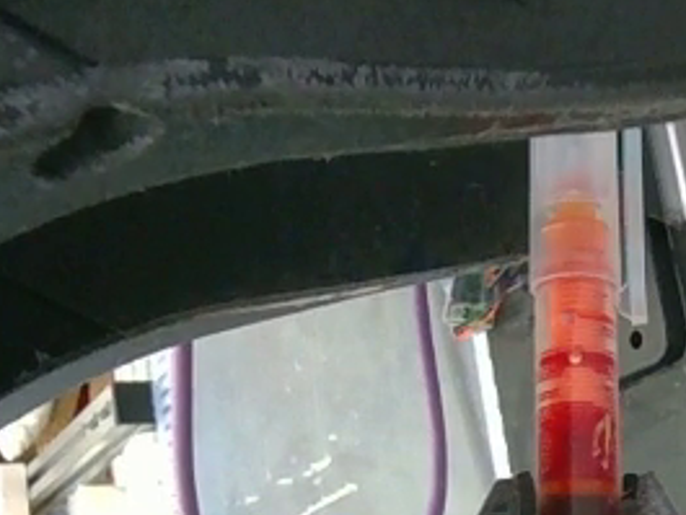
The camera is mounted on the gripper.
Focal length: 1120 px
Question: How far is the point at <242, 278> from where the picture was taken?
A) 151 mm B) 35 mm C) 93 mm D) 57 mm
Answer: A

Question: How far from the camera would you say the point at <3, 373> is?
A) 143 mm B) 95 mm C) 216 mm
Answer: A

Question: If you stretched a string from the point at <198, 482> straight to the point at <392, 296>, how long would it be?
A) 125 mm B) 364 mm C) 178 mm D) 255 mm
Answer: D

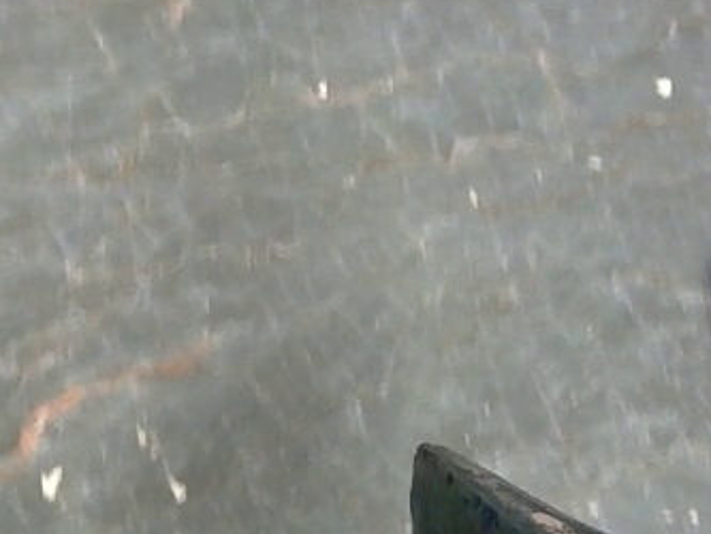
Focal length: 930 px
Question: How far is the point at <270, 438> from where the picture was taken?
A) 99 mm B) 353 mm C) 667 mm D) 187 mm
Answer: B

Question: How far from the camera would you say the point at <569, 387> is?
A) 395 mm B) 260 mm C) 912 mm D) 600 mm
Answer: A

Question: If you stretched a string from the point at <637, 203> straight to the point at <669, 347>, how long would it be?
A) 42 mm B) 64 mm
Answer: B

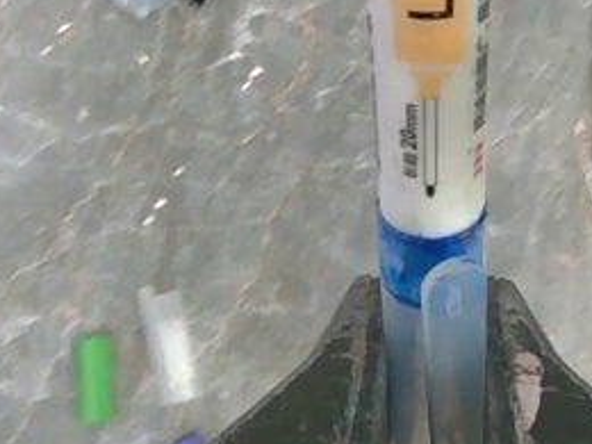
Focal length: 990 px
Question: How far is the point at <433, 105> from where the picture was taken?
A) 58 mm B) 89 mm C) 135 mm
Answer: B

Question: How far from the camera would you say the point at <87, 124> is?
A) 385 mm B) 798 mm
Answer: A

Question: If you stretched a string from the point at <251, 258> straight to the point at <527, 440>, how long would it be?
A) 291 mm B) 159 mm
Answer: A

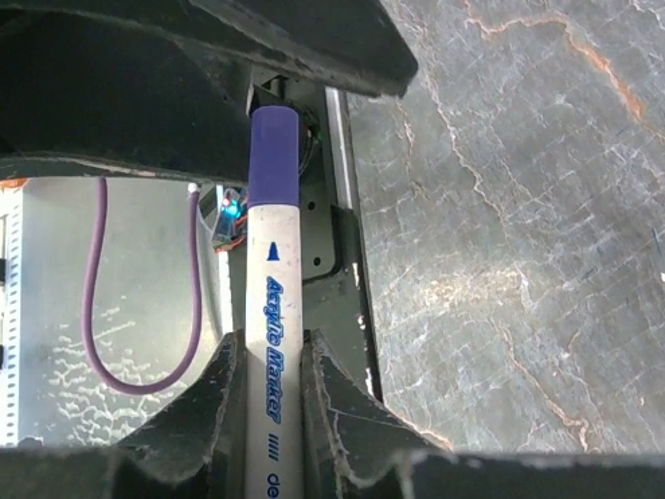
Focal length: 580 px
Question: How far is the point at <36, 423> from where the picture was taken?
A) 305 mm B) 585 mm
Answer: B

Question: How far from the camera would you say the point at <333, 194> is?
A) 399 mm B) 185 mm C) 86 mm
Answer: A

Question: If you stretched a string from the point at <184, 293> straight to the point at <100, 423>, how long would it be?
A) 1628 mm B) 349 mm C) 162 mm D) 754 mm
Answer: C

